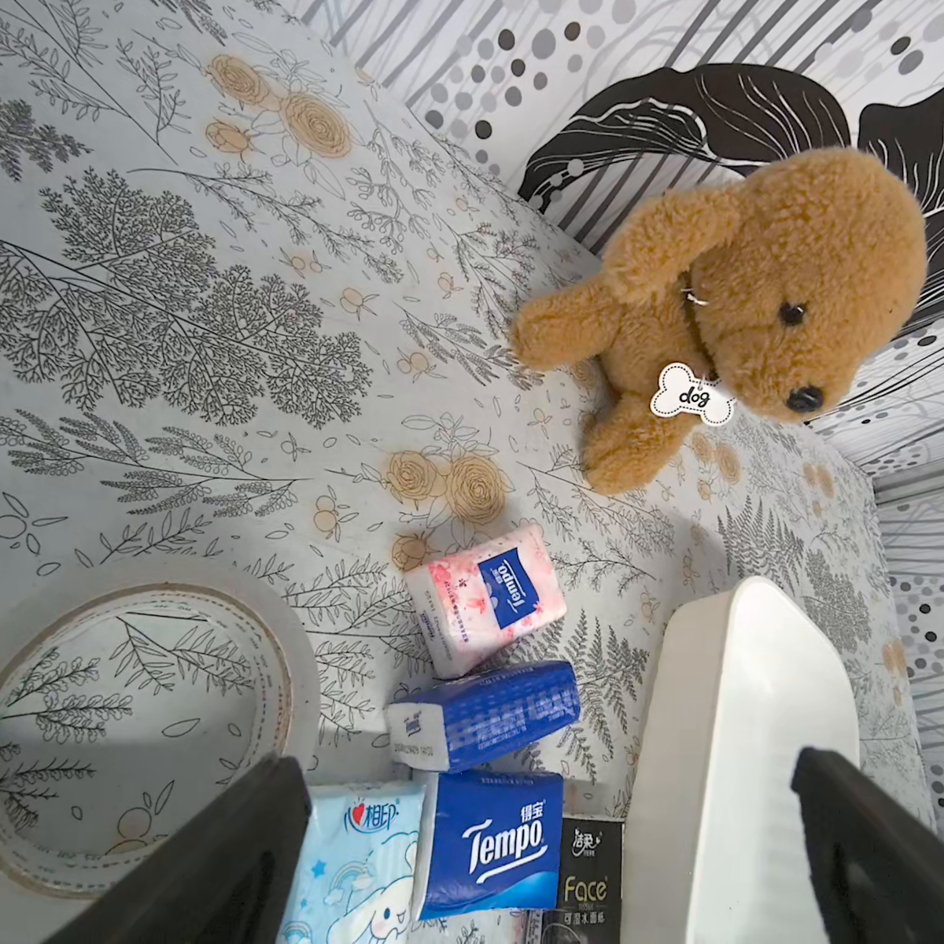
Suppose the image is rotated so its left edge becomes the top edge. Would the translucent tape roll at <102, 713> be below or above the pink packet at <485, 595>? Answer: above
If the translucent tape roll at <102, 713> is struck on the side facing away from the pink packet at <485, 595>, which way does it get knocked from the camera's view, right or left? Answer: right
